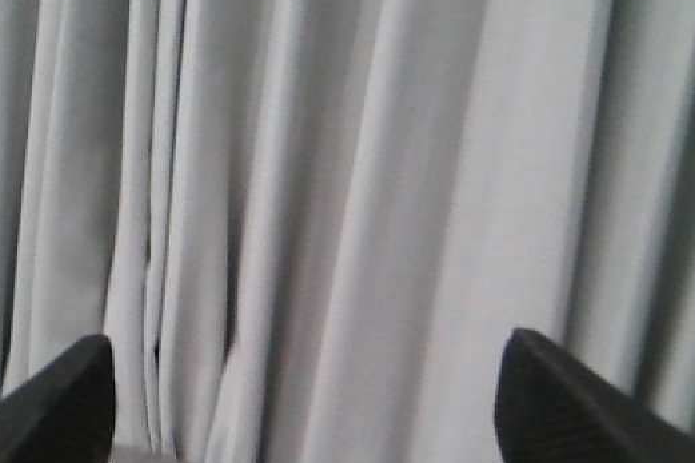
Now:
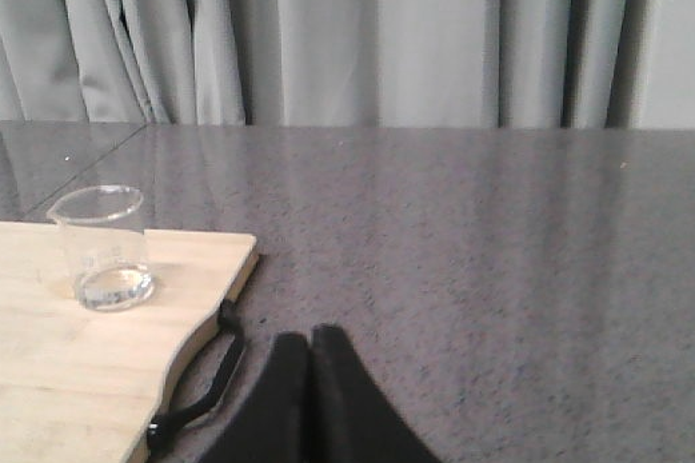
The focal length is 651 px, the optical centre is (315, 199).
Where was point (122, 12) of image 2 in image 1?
[155, 340]
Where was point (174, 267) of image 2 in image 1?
out of view
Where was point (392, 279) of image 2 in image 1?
out of view
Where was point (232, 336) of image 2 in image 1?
out of view
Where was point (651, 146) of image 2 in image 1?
out of view
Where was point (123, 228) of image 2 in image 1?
out of view
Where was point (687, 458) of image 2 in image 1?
out of view
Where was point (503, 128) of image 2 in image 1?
out of view
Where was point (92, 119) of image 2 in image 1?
hidden
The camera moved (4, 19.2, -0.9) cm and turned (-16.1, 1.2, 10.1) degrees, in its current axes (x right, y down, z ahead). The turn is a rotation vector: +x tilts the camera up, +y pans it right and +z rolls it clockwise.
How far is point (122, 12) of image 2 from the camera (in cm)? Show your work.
Match in image 1: (155, 340)
Lens distortion: small
Corrected for the turn = (155, 340) rotated by (16.1, -1.2, -10.1) degrees = (156, 182)
Disparity in y = 182 - 12 = 170 px
Pixels from centre = 182 - 199 = -17 px
Depth = (focal length * move down - pixels from centre * move ahead) / disparity = (651 * 19.2 - (-17) * (-0.9)) / 170 = (12499.2 - 15.3) / 170 = 12483.9 / 170 = 73.4 cm
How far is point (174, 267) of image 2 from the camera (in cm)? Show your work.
Match in image 1: out of view, so can't triangulate
Depth by eye ≈ 41.8 cm
